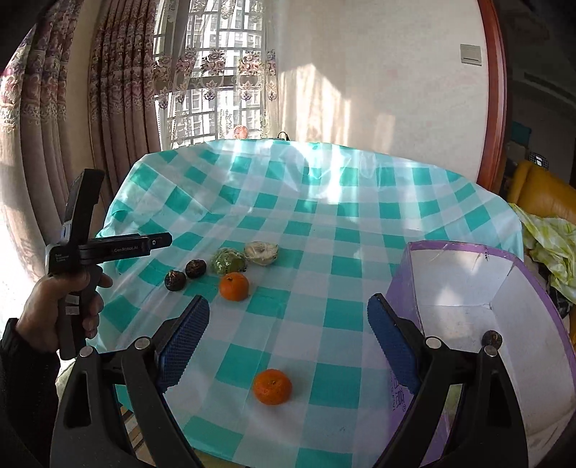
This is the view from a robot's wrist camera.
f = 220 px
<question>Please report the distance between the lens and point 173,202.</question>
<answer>About 19.4 inches</answer>
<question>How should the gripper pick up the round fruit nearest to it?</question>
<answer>Gently, with fingers around its sides</answer>
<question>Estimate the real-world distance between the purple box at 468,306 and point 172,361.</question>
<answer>About 16.8 inches</answer>
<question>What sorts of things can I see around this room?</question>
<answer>Fruit, a checked tablecloth, a purple box, curtains</answer>
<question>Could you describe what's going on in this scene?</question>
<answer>A table covered with a green and white checked cloth has several round pieces of produce spread over it, and an open purple box with a white inside stands at the right. Two black gripper fingers reach in from the bottom, while a hand on the left holds a black device. Behind the table are a window with patterned curtains and a pale wall.</answer>
